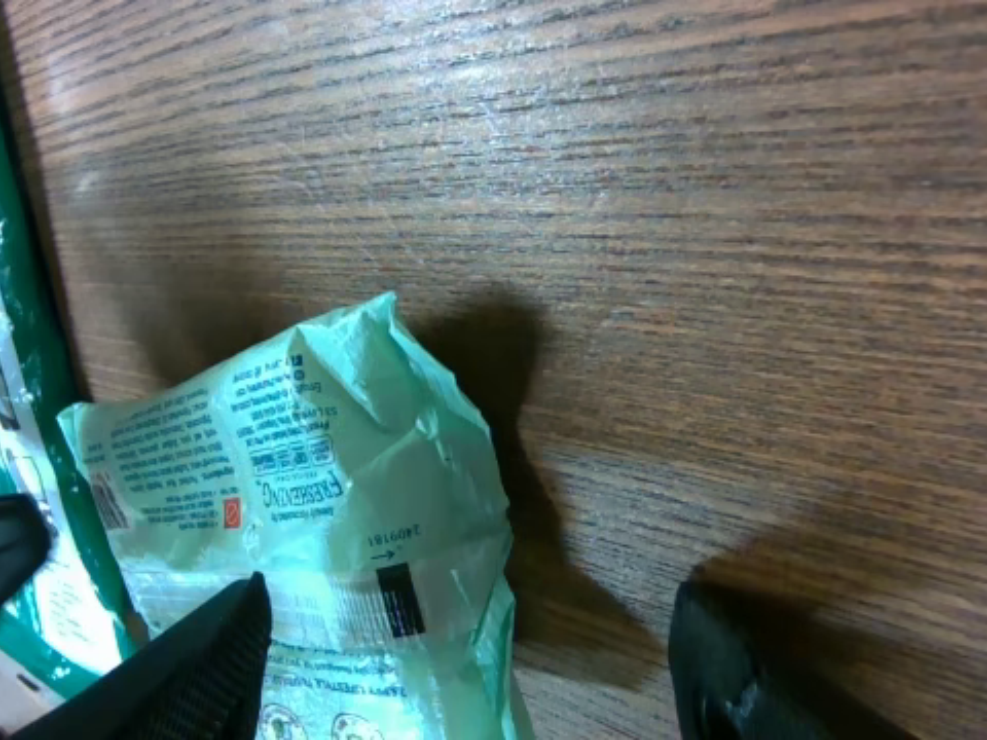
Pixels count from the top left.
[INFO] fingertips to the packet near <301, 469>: 32 mm.
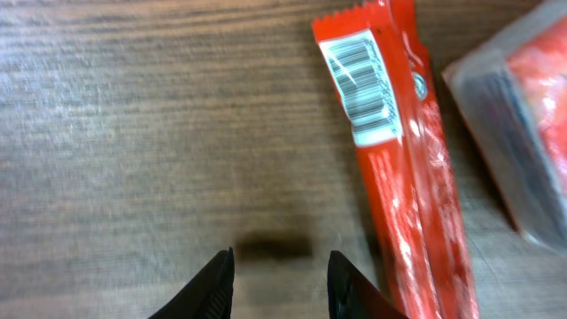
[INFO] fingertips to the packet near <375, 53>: 71 mm.
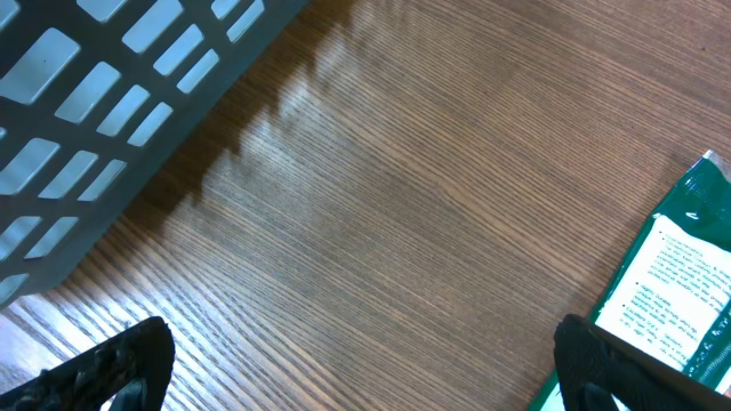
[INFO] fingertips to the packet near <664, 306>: 197 mm.
